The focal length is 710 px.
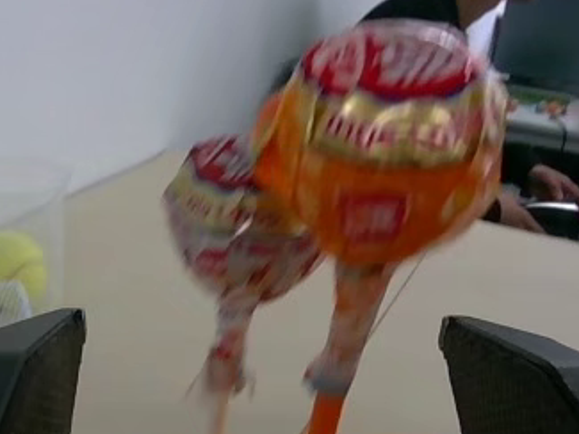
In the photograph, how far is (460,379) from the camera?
10.3 centimetres

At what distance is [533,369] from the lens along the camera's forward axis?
3.16 inches

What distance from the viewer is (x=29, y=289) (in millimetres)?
524

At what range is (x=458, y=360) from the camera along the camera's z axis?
104mm

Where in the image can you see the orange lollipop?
(392, 150)

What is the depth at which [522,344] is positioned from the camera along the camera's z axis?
0.087m

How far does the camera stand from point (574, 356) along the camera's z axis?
0.082 metres
